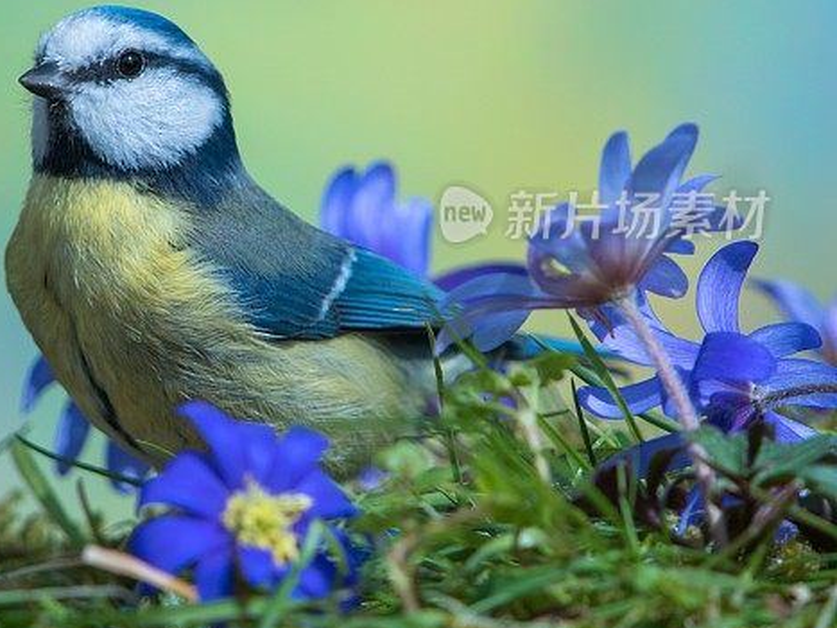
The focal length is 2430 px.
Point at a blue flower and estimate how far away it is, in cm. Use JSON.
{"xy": [597, 246], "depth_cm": 32.1}
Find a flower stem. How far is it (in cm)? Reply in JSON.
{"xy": [681, 408], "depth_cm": 31.2}
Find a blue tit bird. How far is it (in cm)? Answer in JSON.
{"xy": [196, 261], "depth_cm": 37.8}
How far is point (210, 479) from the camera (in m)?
0.29
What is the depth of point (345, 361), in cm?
38.6
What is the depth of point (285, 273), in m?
0.39
